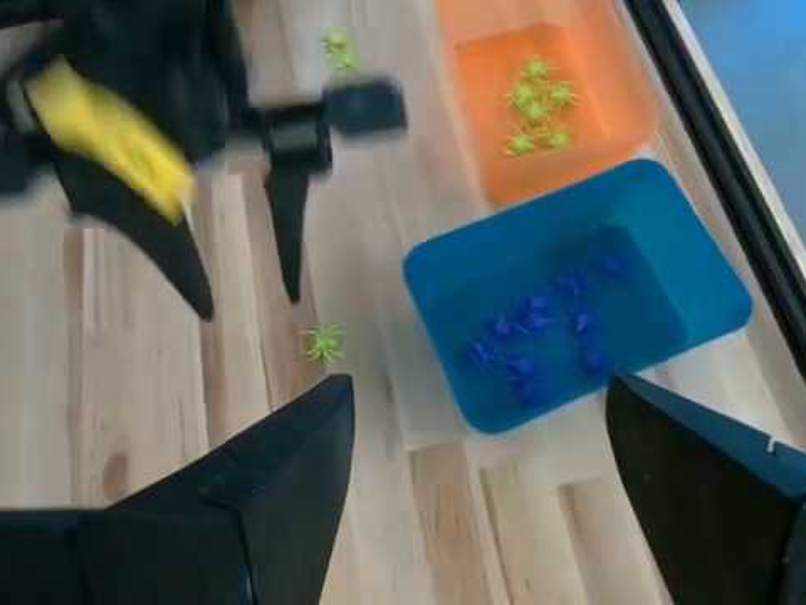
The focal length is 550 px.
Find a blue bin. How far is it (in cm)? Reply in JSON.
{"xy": [570, 291], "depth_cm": 39.2}
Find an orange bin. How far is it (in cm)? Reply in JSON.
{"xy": [502, 34], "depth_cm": 48.3}
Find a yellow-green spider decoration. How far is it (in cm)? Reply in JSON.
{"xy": [323, 335], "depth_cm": 39.5}
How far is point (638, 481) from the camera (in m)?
0.09
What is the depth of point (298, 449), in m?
0.07
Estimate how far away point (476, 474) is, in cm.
35.7
